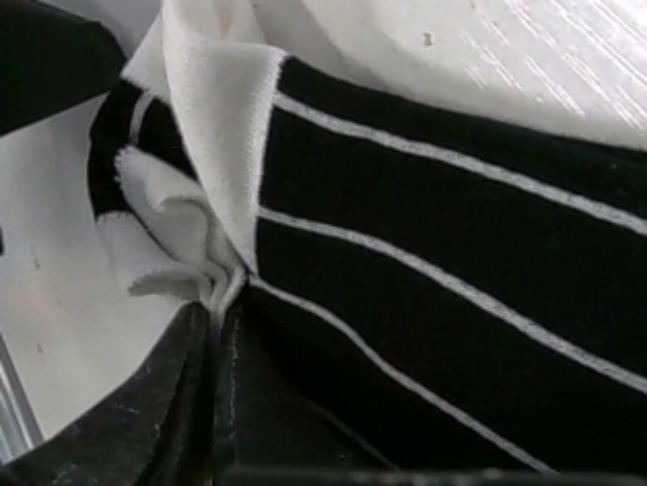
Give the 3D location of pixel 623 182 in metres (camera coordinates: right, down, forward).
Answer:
(0.028, -0.006, 0.080)

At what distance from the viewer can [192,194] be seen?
5.02 inches

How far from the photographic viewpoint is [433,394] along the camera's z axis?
0.339 feet

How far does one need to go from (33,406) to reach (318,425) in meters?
0.258

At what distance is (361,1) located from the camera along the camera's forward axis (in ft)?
0.365

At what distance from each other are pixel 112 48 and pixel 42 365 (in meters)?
0.162

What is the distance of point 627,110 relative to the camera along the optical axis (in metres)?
0.084

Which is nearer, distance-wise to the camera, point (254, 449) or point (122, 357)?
point (254, 449)

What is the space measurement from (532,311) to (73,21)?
123mm

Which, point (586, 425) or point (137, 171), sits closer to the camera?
point (586, 425)

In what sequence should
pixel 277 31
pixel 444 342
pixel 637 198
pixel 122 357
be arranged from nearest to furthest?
pixel 637 198 < pixel 444 342 < pixel 277 31 < pixel 122 357

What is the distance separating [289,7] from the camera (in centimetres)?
12.4

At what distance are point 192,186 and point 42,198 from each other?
0.139 meters

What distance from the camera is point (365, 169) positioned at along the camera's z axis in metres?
0.103

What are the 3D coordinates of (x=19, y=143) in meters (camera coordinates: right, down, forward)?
(-0.099, -0.032, 0.255)

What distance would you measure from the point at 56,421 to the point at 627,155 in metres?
0.259

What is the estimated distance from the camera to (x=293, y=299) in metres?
0.121

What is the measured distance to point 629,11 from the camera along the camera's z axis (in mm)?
81

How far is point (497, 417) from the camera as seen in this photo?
0.097 meters

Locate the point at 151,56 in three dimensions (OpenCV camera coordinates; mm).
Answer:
(-29, -31, 133)

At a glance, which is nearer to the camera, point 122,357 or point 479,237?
point 479,237

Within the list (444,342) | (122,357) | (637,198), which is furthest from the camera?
(122,357)
